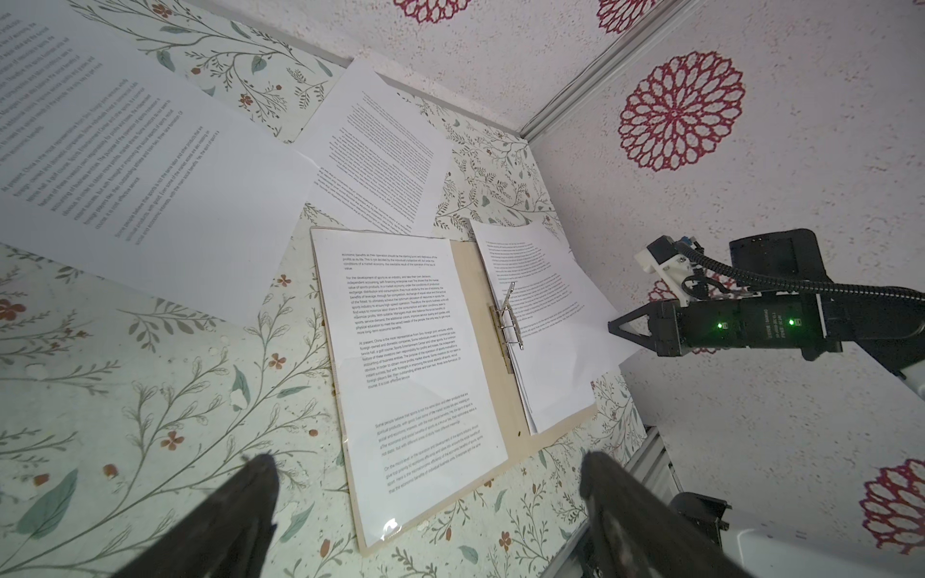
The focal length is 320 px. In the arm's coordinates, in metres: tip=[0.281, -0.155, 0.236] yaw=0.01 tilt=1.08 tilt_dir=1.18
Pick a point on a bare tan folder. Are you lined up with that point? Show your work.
Bare tan folder: pixel (521, 444)
Going straight down, the gripper lands at: (261, 473)
Offset right in the image ≈ 0.325 m
Offset up in the image ≈ 0.028 m
Image right, in the arm's axes = (cos(yaw), sin(yaw)) = (cos(0.01), sin(0.01)) = (1.000, 0.010)
Image up, in the arm's axes = (-sin(yaw), cos(yaw)) = (-0.010, 1.000)
Move = offset right · image right + offset up · image up = 0.325 · (1.000, 0.010) + 0.028 · (-0.010, 1.000) = (0.325, 0.031) m
New position = tip + move = (0.281, -0.155) + (0.325, 0.031) = (0.606, -0.124) m
Distance to move = √(0.325² + 0.031²) = 0.326 m
Lined up (within 0.02 m)? 0.326 ≥ 0.02, so no
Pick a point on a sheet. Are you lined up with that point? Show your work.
Sheet: pixel (152, 191)
Going straight down, the gripper lands at: (261, 473)
Offset right in the image ≈ -0.133 m
Offset up in the image ≈ 0.204 m
Image right, in the arm's axes = (cos(yaw), sin(yaw)) = (cos(0.01), sin(0.01)) = (1.000, 0.010)
Image up, in the arm's axes = (-sin(yaw), cos(yaw)) = (-0.010, 1.000)
Move = offset right · image right + offset up · image up = -0.133 · (1.000, 0.010) + 0.204 · (-0.010, 1.000) = (-0.135, 0.203) m
New position = tip + move = (0.281, -0.155) + (-0.135, 0.203) = (0.146, 0.048) m
Distance to move = √((-0.135)² + 0.203²) = 0.244 m
Lined up (within 0.02 m)? 0.244 ≥ 0.02, so no
